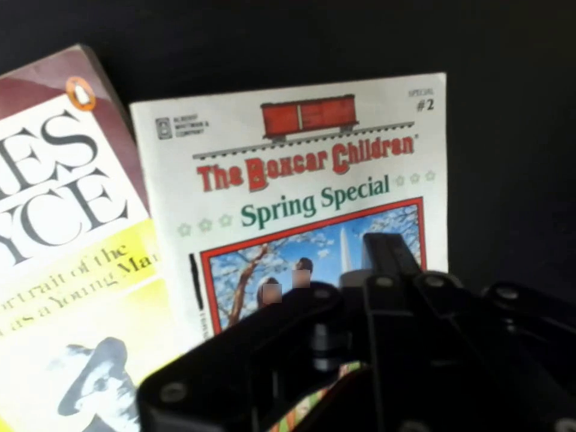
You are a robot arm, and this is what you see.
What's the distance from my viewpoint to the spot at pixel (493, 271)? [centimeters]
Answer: 25.4
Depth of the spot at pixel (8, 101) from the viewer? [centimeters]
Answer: 14.8
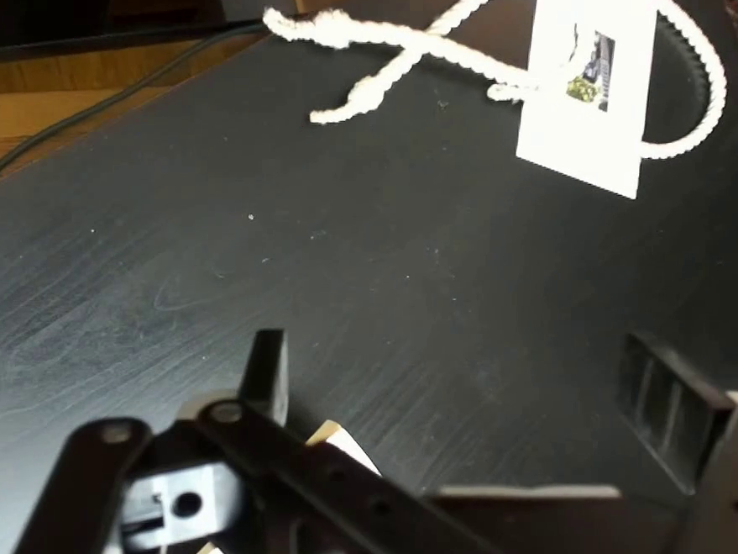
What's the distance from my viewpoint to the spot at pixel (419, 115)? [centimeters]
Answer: 43.4
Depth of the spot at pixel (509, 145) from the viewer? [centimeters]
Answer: 47.2
